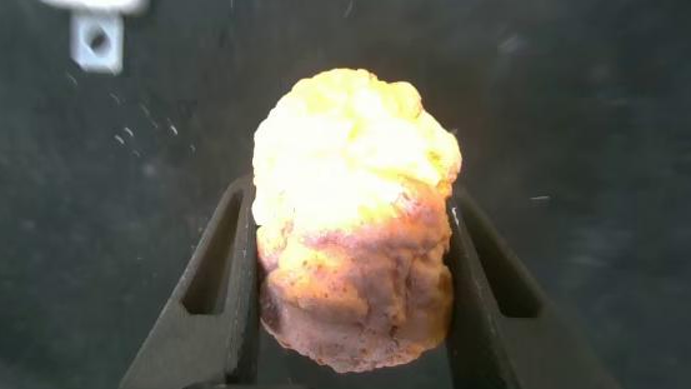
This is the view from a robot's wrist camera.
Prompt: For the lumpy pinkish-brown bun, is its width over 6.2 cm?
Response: No

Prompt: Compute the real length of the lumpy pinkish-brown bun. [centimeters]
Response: I make the lumpy pinkish-brown bun about 7.4 cm.

